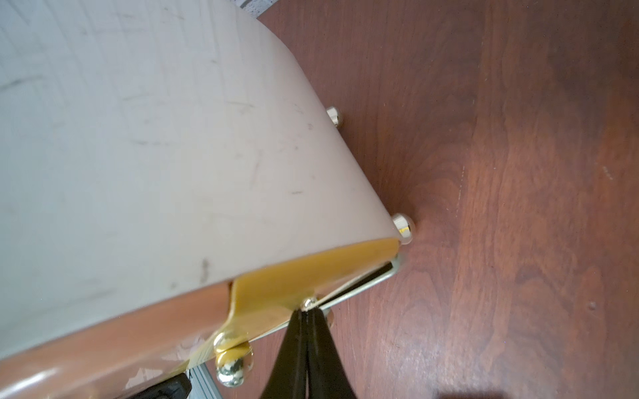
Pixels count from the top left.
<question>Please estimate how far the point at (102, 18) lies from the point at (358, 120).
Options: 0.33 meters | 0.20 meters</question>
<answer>0.20 meters</answer>
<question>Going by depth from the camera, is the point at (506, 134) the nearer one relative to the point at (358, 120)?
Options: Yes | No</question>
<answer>Yes</answer>
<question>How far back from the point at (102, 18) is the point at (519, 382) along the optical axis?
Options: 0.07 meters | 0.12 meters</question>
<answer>0.07 meters</answer>
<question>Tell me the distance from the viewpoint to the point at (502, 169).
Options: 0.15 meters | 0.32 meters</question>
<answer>0.15 meters</answer>
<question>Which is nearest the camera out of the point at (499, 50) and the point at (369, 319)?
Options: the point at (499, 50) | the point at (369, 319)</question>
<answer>the point at (499, 50)</answer>
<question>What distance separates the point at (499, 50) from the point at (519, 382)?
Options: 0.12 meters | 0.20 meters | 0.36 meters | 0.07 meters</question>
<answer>0.20 meters</answer>
